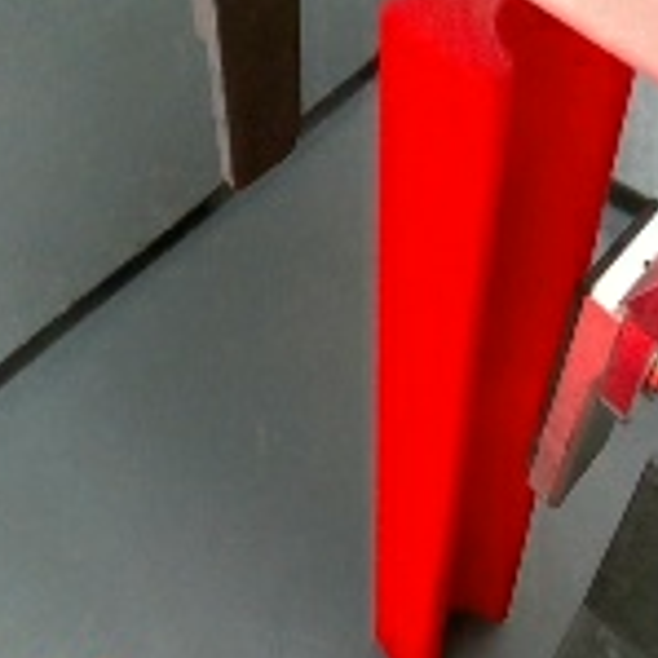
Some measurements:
What is the distance between point (448, 505) and point (139, 518), measured point to point, in inches?
5.1 inches
Length of the straight line joining point (412, 2) and point (99, 514), in inches?
6.9 inches
please estimate depth for point (99, 108)
Use inches.
11.7 inches
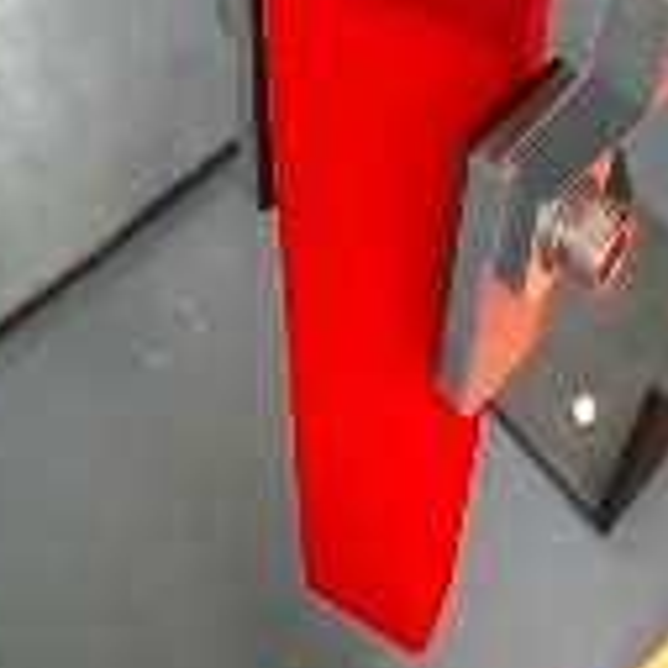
What is the distance between point (139, 239) and point (186, 328), measured point to point, in inches?
1.9 inches
Length of the straight line joining point (639, 144) and point (407, 323), in inches?
12.6 inches
please estimate depth for point (407, 323)
Use inches.
6.1 inches
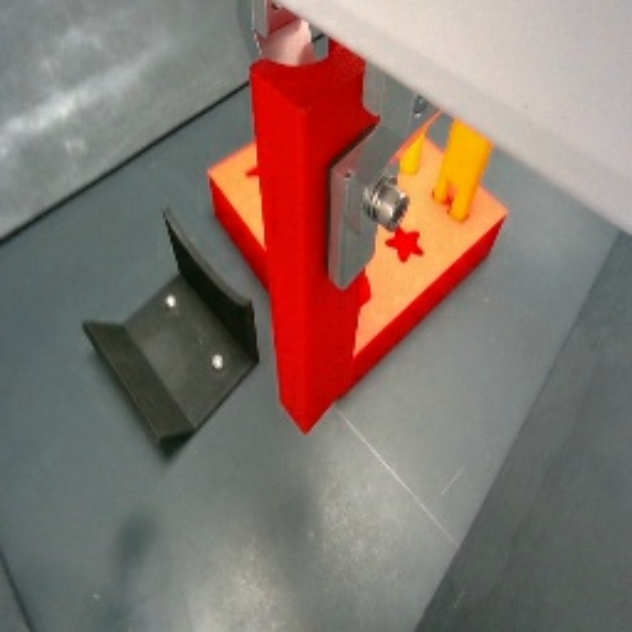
What is the distance between point (448, 411) and point (87, 149), measured point to point, in inches?
18.5 inches
Length of the straight line joining point (443, 359) and point (312, 132), in inches?
11.9 inches
please estimate depth for point (312, 132)
Use inches.
4.7 inches
